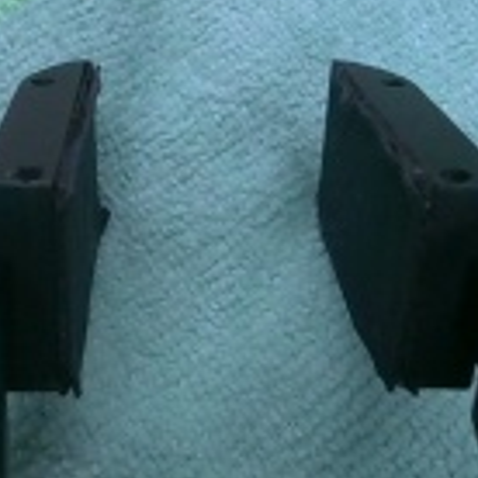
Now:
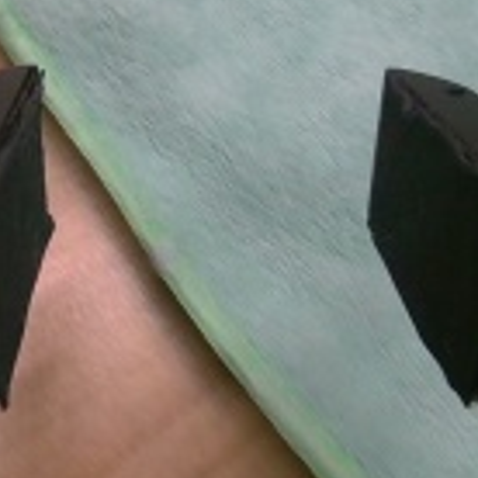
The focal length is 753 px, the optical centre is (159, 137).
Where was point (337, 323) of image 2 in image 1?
[150, 371]
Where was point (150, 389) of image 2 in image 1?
out of view
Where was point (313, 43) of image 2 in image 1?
out of view
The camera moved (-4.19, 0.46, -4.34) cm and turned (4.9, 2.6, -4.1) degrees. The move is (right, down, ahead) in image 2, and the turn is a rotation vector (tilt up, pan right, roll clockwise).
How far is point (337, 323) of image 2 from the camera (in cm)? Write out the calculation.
In image 1: (150, 371)
Lens distortion: small
With the camera's turn undone = (150, 371) rotated by (-4.9, -2.6, 4.1) degrees = (95, 442)
Parallax in x = 95 - 337 = -242 px
Pixels from centre = 95 - 159 = -64 px
Depth = (focal length × move right - pixels from centre × move ahead) / parallax = (753 × (-4.19) - (-64) × (-4.34)) / (-242) = (-3155.07 - 277.76) / (-242) = -3432.83 / (-242) = 14.2 cm
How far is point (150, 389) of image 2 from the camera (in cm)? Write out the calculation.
In image 1: out of view, so can't triangulate
Estimated depth ≈ 13.2 cm
